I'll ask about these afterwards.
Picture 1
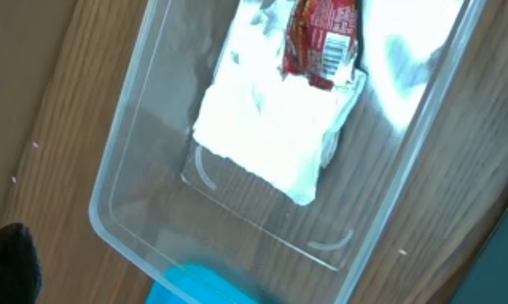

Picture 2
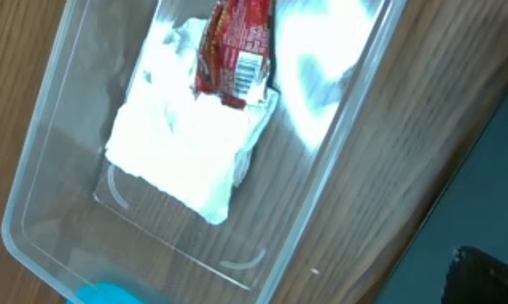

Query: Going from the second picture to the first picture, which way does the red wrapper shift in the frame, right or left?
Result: Right.
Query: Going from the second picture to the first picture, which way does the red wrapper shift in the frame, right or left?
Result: Right.
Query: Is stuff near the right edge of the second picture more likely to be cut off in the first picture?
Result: Yes.
